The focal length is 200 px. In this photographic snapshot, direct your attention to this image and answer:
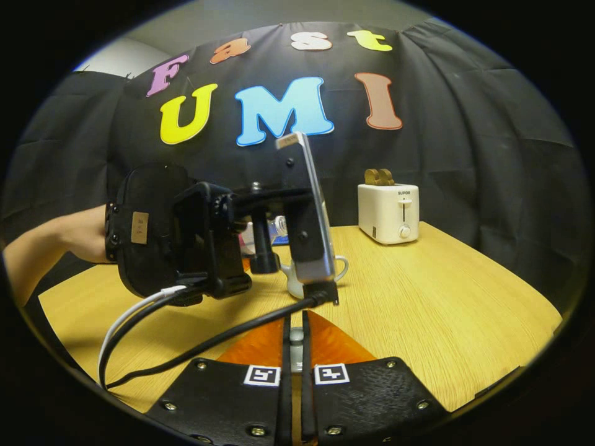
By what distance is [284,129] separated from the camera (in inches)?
24.86

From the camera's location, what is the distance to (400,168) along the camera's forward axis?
640mm

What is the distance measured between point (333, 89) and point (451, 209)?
0.713 meters

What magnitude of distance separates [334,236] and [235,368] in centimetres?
56.5

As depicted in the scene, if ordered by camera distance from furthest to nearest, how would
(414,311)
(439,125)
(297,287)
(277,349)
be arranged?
(439,125) → (297,287) → (414,311) → (277,349)

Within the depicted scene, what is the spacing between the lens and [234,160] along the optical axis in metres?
0.675

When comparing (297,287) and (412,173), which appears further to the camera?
(412,173)

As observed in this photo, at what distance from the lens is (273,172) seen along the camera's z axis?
67.9 centimetres

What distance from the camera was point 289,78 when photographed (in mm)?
573

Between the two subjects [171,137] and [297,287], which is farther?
[171,137]

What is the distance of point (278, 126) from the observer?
0.630 metres

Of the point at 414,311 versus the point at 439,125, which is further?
the point at 439,125

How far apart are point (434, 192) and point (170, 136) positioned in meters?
1.125

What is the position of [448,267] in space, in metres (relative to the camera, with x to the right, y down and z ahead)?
(0.307, 0.101, 0.305)

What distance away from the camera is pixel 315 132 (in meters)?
0.628

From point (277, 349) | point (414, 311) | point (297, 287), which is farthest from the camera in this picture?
point (297, 287)

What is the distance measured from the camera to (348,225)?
0.708 m

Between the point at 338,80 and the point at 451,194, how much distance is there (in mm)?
684

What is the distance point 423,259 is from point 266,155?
0.607m

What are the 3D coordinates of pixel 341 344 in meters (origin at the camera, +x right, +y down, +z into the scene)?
(0.025, 0.076, 0.088)

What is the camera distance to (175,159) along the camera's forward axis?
2.217 ft

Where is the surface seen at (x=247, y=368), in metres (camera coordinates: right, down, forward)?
(-0.021, 0.071, 0.061)

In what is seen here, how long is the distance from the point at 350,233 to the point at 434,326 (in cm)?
45.2
